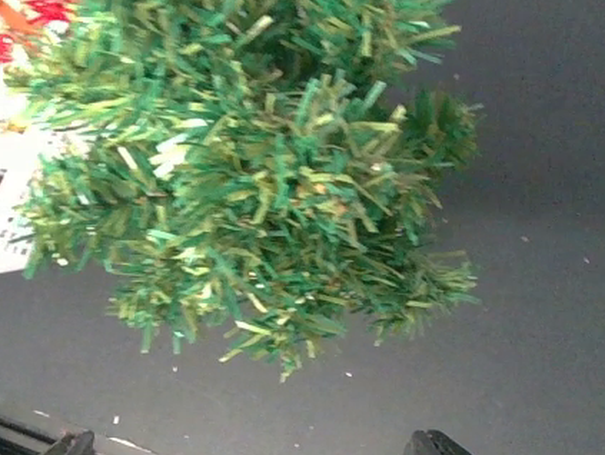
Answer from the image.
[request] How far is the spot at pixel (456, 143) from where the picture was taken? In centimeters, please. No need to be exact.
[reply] The spot at pixel (456, 143) sits about 21 centimeters away.
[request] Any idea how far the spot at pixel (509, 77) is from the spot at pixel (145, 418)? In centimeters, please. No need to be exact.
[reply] roughly 36 centimeters
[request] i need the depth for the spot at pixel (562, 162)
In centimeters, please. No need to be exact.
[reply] It's 39 centimeters away.
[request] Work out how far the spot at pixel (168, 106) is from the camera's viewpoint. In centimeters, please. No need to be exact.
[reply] Close to 18 centimeters.
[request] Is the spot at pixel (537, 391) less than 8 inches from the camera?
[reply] No.
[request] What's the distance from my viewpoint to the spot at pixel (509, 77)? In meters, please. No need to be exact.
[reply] Somewhere near 0.41 meters.
